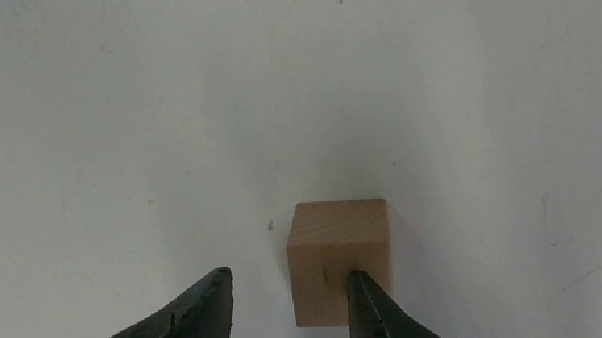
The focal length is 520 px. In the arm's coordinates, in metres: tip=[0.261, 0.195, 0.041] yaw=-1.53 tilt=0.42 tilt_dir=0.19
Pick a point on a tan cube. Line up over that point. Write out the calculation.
Tan cube: at (339, 238)
Going straight down, the gripper lands at: (290, 272)
Offset right in the image ≈ 0.013 m
Offset up in the image ≈ 0.010 m
Image right, in the arm's axes = (cos(yaw), sin(yaw)) = (cos(-1.53), sin(-1.53)) = (0.041, -0.999)
Image up, in the arm's axes = (-sin(yaw), cos(yaw)) = (0.999, 0.041)
Move = offset right · image right + offset up · image up = 0.013 · (0.041, -0.999) + 0.010 · (0.999, 0.041) = (0.011, -0.013) m
Goal = tip + move = (0.261, 0.195) + (0.011, -0.013) = (0.272, 0.182) m
Distance to move = √(0.011² + (-0.013)²) = 0.017 m
Lined up already (within 0.02 m)? 0.017 < 0.02, so yes
